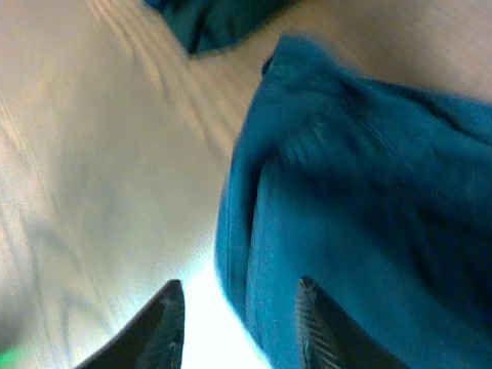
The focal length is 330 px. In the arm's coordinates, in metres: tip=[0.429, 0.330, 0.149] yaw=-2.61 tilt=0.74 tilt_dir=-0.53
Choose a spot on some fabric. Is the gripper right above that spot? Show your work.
Fabric: pixel (397, 190)
Spot straight below the gripper: (327, 273)
Offset right in the picture ≈ 0.048 m
Offset up in the picture ≈ 0.054 m
Picture right, in the arm's axes = (cos(yaw), sin(yaw)) = (cos(-2.61), sin(-2.61)) = (-0.862, -0.507)
Picture up, in the arm's axes = (-sin(yaw), cos(yaw)) = (0.507, -0.862)
Move = offset right · picture right + offset up · picture up = 0.048 · (-0.862, -0.507) + 0.054 · (0.507, -0.862) = (-0.014, -0.071) m
New position = tip + move = (0.429, 0.330) + (-0.014, -0.071) = (0.415, 0.259) m
Distance to move = √((-0.014)² + (-0.071)²) = 0.072 m
Lined up (within 0.02 m)? 0.072 ≥ 0.02, so no
